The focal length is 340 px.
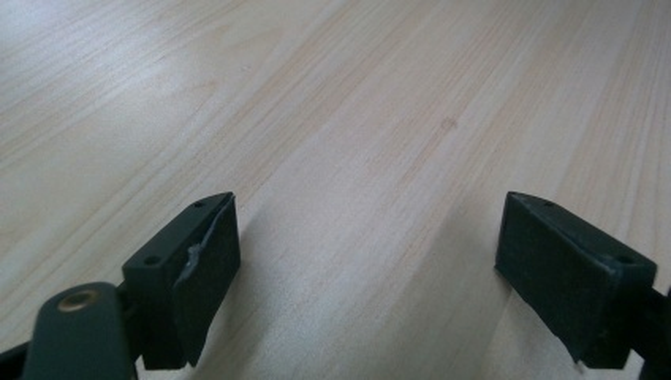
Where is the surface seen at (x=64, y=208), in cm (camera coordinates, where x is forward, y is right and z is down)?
(11.7, -9.3, 0.6)

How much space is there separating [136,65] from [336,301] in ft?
0.434

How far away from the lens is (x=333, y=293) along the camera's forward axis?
0.103 meters

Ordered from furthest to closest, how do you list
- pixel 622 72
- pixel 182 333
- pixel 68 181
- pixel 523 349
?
pixel 622 72
pixel 68 181
pixel 523 349
pixel 182 333

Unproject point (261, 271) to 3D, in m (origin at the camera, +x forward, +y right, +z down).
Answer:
(0.107, -0.023, 0.025)

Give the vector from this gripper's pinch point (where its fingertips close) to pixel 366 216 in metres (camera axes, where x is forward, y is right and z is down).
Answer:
(0.002, 0.001, 0.001)

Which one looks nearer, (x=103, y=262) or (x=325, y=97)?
(x=103, y=262)

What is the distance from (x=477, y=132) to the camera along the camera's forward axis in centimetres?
13.2

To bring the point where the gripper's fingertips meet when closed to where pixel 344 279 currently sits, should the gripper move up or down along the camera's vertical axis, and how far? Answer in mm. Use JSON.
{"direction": "down", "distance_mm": 20}

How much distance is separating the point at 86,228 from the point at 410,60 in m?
0.140

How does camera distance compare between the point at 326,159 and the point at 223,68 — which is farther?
the point at 223,68

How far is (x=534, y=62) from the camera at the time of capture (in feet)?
0.490

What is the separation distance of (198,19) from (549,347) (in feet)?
0.625

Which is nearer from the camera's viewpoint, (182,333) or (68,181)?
(182,333)

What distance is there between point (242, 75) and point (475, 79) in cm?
9.9

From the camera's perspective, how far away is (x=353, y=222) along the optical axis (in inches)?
4.50

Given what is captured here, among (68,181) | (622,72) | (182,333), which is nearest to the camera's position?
(182,333)

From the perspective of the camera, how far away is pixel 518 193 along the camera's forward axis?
87 mm

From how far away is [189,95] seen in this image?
0.462 feet

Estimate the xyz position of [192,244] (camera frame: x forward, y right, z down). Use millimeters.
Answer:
(71, -30, 11)

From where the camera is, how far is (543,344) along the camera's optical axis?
0.316 feet

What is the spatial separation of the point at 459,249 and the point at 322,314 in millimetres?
48

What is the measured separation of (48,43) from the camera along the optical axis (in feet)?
0.511

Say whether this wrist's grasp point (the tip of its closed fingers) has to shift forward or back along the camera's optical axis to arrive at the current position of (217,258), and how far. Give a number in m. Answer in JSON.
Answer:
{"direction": "back", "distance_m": 0.035}

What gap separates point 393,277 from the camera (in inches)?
4.16

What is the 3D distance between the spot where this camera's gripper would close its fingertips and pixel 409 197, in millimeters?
17
